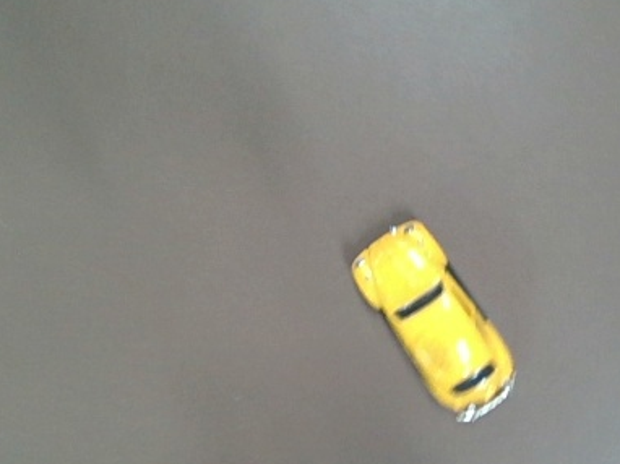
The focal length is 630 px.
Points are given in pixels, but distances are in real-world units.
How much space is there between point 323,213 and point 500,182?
9.8 centimetres

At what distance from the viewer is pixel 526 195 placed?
1.103 feet

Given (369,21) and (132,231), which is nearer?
(369,21)

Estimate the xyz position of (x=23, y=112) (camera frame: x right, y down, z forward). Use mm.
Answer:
(-162, -67, 374)

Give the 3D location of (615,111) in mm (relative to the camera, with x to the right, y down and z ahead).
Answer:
(163, -64, 328)

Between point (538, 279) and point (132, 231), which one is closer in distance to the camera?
point (538, 279)

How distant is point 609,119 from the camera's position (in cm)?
32.8

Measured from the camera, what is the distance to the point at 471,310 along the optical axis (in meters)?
0.313

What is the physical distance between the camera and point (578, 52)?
330 millimetres

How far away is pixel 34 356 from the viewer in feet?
1.245

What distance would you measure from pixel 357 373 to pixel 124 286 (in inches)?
5.67

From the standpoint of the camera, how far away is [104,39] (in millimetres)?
366

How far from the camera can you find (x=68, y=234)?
373mm

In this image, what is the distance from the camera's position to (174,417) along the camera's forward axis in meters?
0.368

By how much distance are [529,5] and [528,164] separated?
0.272 ft

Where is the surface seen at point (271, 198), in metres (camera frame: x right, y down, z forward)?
(-0.021, -0.018, 0.356)

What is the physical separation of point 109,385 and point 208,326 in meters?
0.071

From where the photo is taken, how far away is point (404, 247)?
0.314m

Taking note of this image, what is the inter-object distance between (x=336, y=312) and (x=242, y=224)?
0.072m

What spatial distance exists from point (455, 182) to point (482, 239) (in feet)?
0.114
